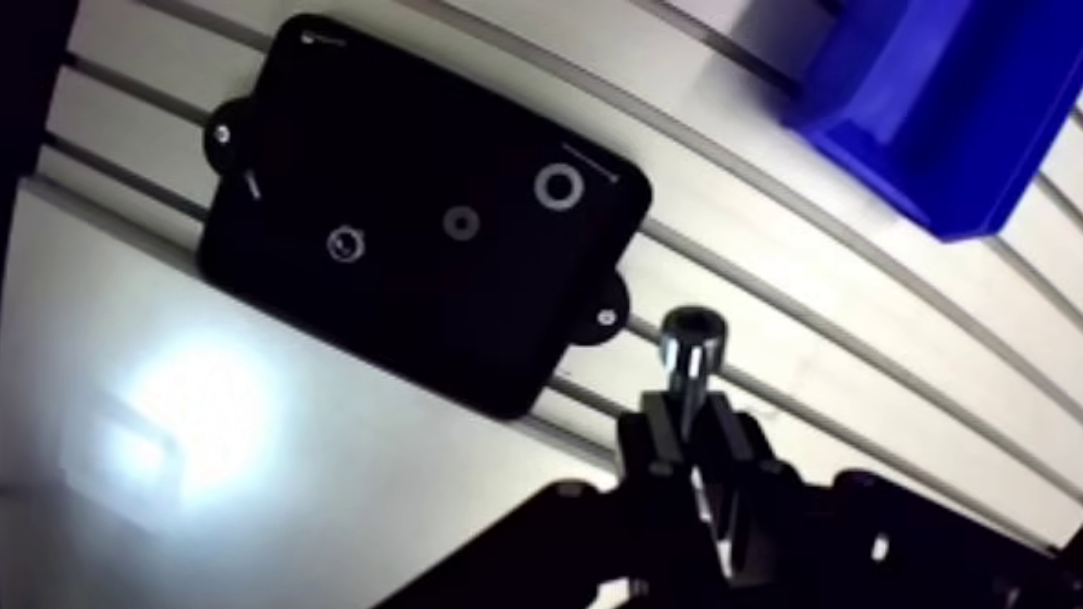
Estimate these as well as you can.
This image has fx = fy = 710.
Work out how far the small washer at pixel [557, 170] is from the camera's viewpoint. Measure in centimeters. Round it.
33 centimeters
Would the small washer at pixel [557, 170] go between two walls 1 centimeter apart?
no
